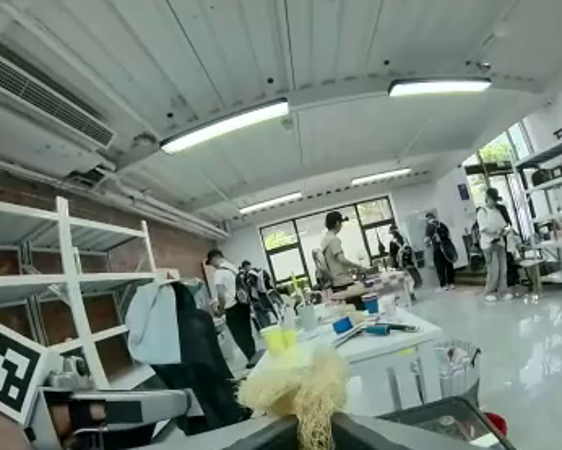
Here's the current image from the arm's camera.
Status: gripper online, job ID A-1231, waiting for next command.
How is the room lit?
It is brightly lit by long ceiling lights and daylight coming through the windows.
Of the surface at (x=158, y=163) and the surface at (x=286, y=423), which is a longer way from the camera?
The surface at (x=158, y=163) is the more distant one.
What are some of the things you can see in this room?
There are several people, a white table with various items on it, a dark chair, metal shelves, windows and ceiling lights.
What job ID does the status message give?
A-1231
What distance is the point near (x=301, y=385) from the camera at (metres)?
The camera is 0.09 metres from the point near (x=301, y=385).
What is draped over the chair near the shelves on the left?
A light-coloured piece of clothing or cloth is draped over the chair.
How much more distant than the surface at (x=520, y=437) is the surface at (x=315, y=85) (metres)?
Approximately 1.98 metres.
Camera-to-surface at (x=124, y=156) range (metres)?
It's 2.69 metres away.
